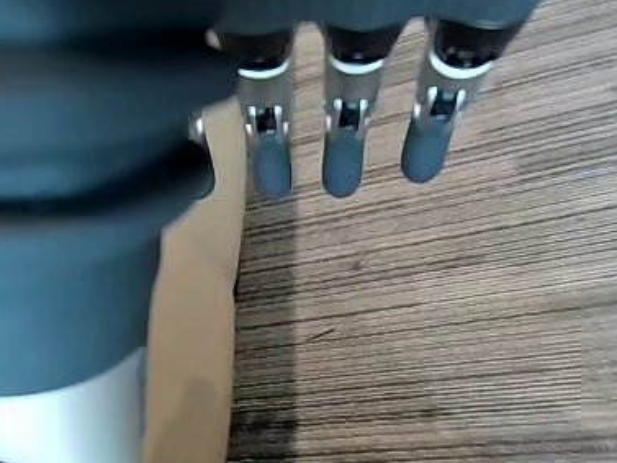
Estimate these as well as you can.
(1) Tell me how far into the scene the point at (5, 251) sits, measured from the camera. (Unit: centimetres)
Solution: 5.2 centimetres
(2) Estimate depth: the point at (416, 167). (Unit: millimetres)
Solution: 174 millimetres
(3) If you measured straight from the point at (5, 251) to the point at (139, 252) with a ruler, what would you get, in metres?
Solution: 0.017 metres
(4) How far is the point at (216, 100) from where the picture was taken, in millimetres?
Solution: 68 millimetres
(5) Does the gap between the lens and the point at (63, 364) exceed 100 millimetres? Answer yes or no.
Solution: no
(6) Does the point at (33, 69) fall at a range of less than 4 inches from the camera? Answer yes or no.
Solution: yes
